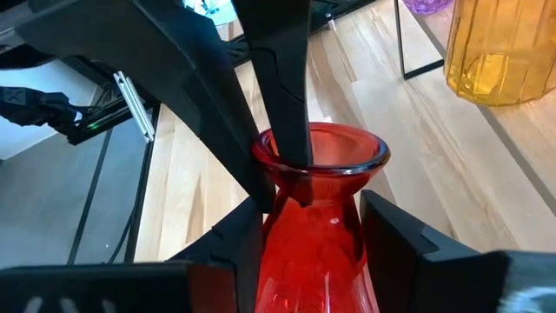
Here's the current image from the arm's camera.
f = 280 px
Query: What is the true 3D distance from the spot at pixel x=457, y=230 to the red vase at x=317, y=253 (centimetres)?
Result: about 25.9 centimetres
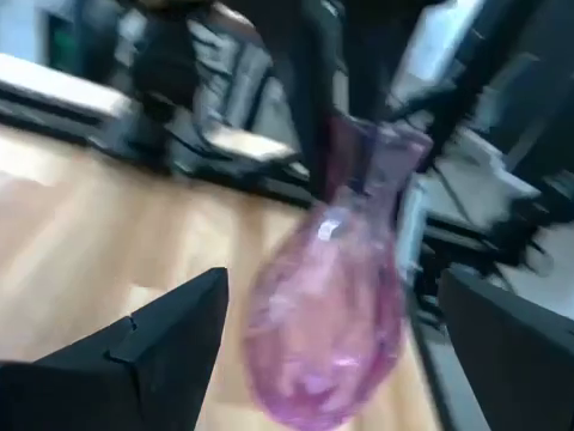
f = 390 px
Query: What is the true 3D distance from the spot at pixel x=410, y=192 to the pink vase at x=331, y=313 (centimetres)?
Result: about 45.7 centimetres
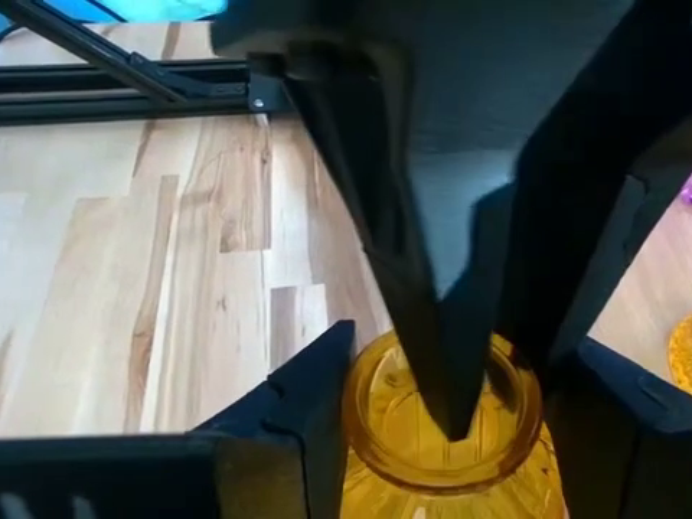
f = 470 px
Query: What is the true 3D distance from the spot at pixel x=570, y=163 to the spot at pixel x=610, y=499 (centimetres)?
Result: about 5.2 centimetres
